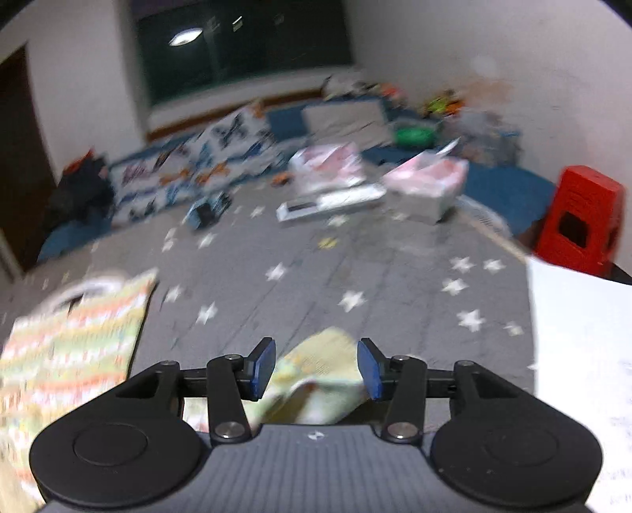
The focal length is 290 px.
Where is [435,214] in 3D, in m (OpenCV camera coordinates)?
(0.154, -0.076, 0.354)

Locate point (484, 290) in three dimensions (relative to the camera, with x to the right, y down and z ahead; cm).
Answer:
(16.3, 1.7, 25.2)

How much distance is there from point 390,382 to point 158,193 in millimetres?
1865

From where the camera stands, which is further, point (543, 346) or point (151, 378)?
point (543, 346)

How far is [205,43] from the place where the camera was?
194.0 centimetres

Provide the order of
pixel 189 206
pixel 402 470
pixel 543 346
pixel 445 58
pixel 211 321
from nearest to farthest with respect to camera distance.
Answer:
pixel 402 470
pixel 543 346
pixel 211 321
pixel 189 206
pixel 445 58

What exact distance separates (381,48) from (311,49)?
2.382ft

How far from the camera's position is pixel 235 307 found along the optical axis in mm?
286

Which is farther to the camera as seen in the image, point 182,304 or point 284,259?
point 284,259

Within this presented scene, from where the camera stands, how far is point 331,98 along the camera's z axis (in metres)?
1.963

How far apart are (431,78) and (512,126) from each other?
79.1 cm

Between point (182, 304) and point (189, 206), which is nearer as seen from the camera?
point (182, 304)

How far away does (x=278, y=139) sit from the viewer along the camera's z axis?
1874mm

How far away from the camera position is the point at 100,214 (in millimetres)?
1505

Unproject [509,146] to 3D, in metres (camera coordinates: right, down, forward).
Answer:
(1.065, -0.699, 1.257)

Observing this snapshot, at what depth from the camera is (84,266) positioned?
431 millimetres

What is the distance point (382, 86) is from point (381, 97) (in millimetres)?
187

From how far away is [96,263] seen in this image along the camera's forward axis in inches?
16.92

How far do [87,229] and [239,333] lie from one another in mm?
1661

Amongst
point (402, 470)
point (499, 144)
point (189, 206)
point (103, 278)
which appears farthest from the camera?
point (499, 144)

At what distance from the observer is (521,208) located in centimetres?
102.1

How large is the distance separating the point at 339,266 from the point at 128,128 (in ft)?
7.010

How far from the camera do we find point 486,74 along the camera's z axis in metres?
1.251
